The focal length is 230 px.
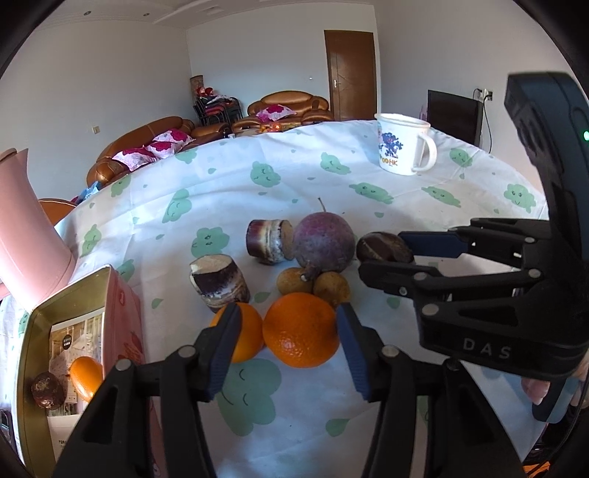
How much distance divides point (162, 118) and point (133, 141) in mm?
1040

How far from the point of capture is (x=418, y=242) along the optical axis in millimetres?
146

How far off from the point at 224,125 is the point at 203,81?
150.7cm

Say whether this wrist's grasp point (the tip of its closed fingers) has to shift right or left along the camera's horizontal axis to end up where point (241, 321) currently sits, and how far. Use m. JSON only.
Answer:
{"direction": "left", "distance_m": 0.023}

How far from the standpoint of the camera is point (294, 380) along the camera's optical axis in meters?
0.123

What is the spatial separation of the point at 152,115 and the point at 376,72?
3.804m

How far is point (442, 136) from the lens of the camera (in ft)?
1.203

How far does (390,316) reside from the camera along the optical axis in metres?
0.149

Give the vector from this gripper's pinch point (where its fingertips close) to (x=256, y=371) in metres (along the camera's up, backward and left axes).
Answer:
(-0.043, 0.001, 0.020)

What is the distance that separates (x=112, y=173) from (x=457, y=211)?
101.03 inches

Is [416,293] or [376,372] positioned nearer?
[376,372]

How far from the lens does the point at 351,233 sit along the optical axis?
16.8 cm

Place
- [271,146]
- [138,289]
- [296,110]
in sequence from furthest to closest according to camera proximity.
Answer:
[296,110]
[271,146]
[138,289]

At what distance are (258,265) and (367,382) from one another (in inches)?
6.08

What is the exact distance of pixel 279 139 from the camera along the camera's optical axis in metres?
0.372

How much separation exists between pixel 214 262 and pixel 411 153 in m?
0.335

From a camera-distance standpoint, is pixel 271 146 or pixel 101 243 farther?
pixel 271 146

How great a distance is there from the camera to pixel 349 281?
179 millimetres

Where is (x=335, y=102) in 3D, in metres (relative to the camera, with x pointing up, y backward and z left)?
(2.695, -3.366, -0.848)

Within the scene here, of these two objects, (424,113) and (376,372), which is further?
(424,113)

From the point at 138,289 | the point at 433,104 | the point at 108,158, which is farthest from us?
the point at 108,158

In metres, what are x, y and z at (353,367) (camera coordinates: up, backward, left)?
(-0.046, -0.077, -0.026)

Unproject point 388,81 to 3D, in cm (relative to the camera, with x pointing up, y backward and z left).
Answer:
(283.0, -267.5, -166.3)

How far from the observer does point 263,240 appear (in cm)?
18.7

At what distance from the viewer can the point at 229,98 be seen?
324.8cm

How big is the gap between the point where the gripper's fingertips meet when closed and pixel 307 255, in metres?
0.044

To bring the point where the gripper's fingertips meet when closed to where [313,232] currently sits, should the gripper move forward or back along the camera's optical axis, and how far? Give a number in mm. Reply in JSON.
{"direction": "forward", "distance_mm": 27}
